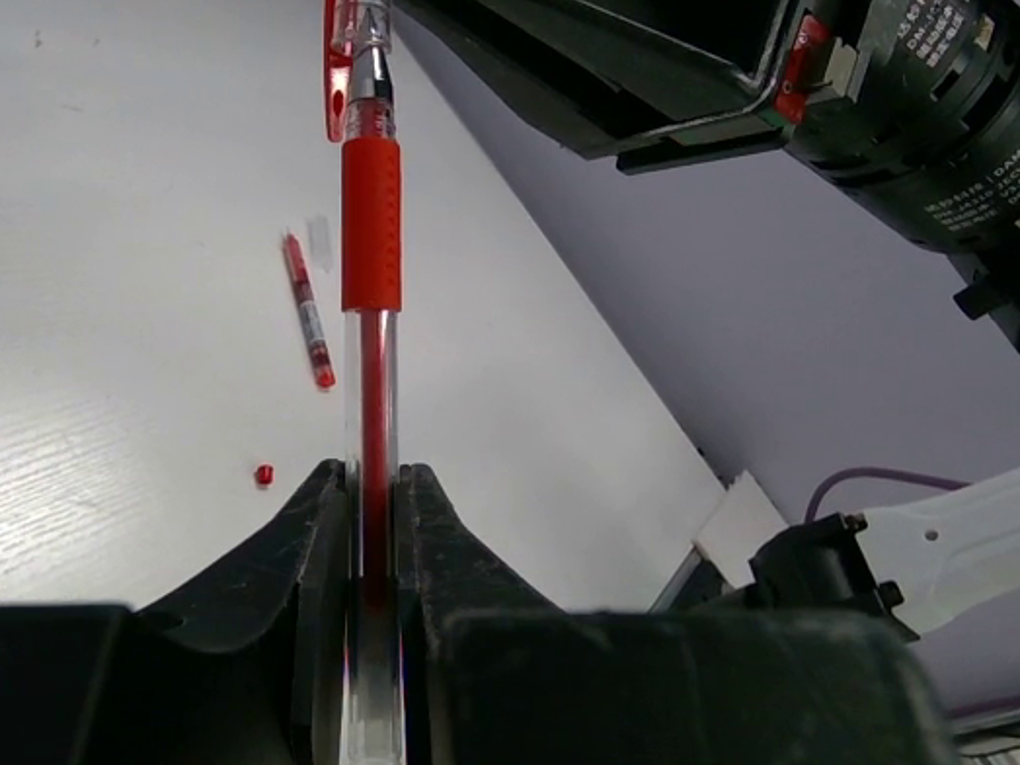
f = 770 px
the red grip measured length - 29 millimetres
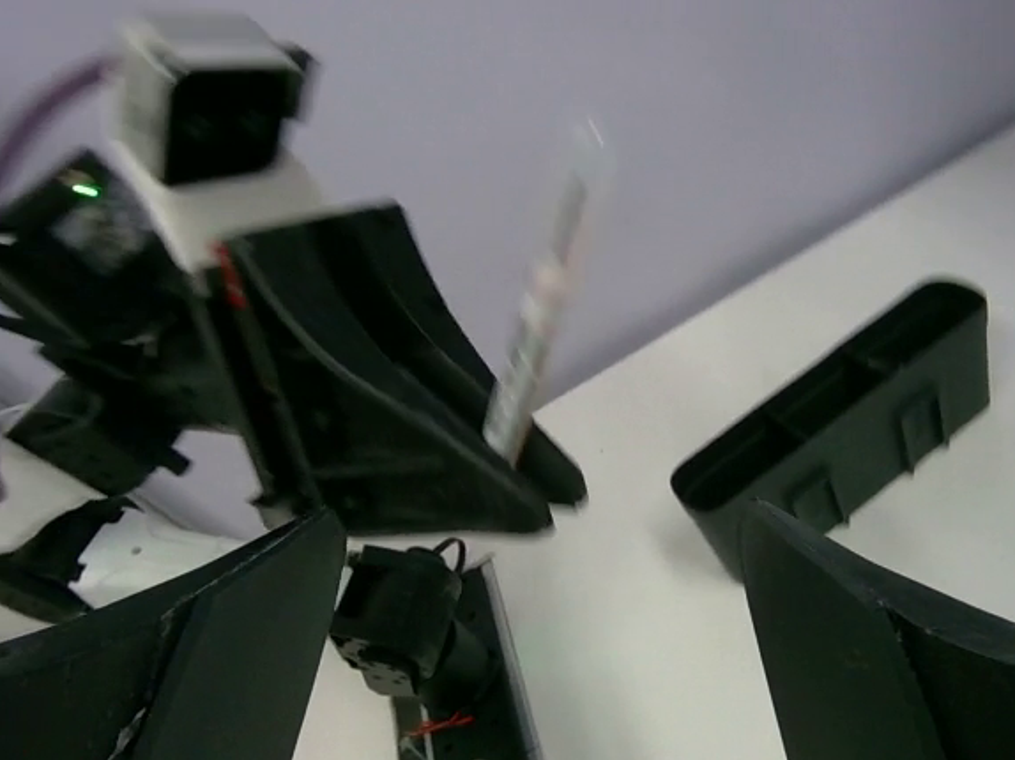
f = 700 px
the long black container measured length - 226 millimetres
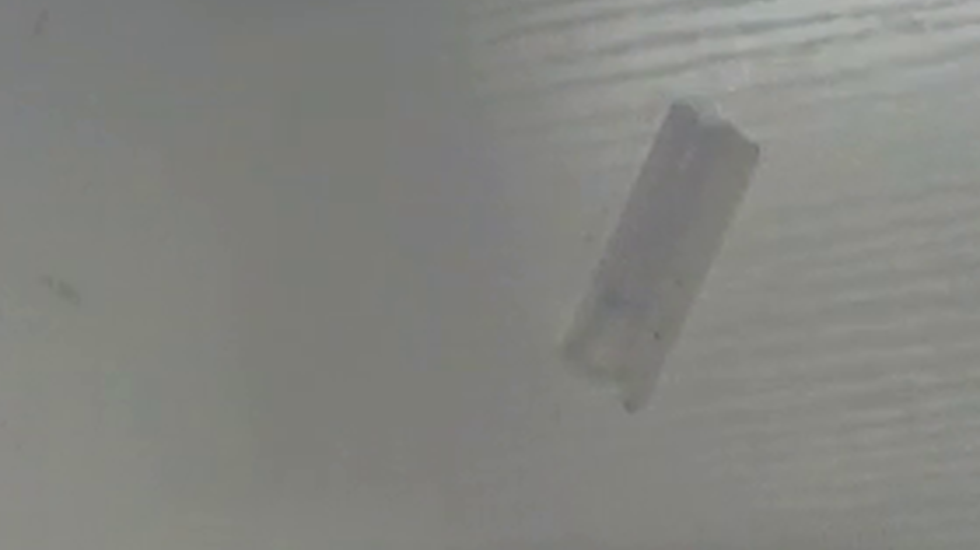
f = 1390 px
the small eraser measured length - 45 millimetres
